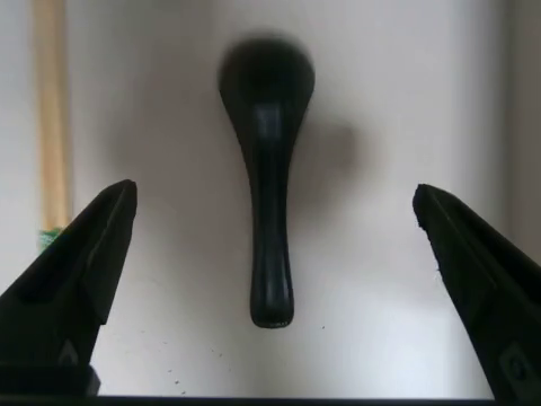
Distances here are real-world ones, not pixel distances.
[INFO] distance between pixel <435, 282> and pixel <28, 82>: 24.4 centimeters.
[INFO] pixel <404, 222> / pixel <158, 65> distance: 15.7 centimeters.
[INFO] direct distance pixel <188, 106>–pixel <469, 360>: 20.9 centimeters.
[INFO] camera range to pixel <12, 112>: 18.2 centimeters.
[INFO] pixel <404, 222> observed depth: 21.1 centimeters.
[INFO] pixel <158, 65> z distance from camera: 18.5 centimeters.
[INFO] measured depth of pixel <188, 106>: 19.0 centimeters.
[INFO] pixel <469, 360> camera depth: 21.3 centimeters.
